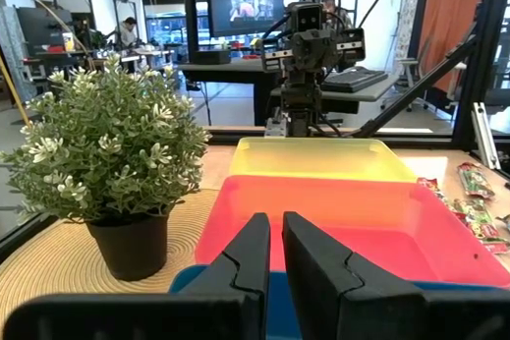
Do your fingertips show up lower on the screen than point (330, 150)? yes
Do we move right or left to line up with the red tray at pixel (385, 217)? right
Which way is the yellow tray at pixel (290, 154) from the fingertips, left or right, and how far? 0.066 meters to the right
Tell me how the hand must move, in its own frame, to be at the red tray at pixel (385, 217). 0.172 meters to the right, 0.145 meters down, 0.266 meters forward
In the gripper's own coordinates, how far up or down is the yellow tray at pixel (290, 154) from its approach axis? 0.106 meters down
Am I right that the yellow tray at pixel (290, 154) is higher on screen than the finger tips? yes
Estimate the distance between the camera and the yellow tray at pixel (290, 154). around 0.530 meters
